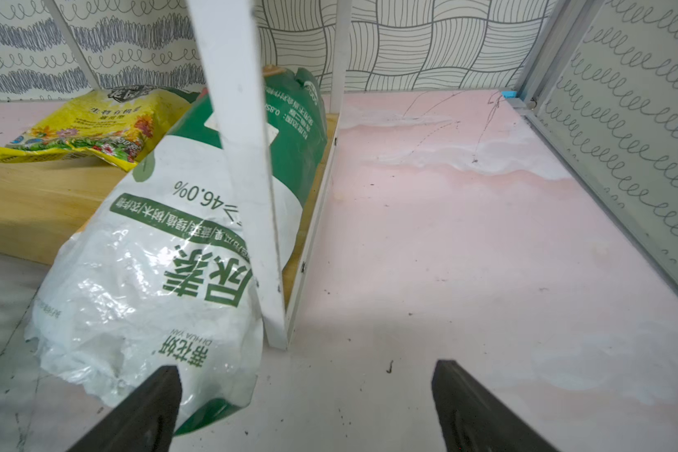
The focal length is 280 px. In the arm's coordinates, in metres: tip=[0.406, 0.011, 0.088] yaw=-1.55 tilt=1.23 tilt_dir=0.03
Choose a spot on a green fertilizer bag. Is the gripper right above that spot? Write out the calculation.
Green fertilizer bag: at (144, 299)
Spot straight below the gripper: (308, 423)
Offset right in the image ≈ -0.079 m
Offset up in the image ≈ 0.037 m
Image right, in the arm's axes = (cos(yaw), sin(yaw)) = (cos(-1.55), sin(-1.55)) = (0.021, -1.000)
Image up, in the arm's axes = (-sin(yaw), cos(yaw)) = (1.000, 0.021)
Move = offset right × image right + offset up × image up = -0.079 × (0.021, -1.000) + 0.037 × (1.000, 0.021) = (0.035, 0.080) m
New position = tip + move = (0.406, 0.011) + (0.035, 0.080) = (0.441, 0.091) m
Length of the move = √(0.035² + 0.080²) = 0.087 m
Lined up (within 0.02 m)? 0.087 ≥ 0.02, so no
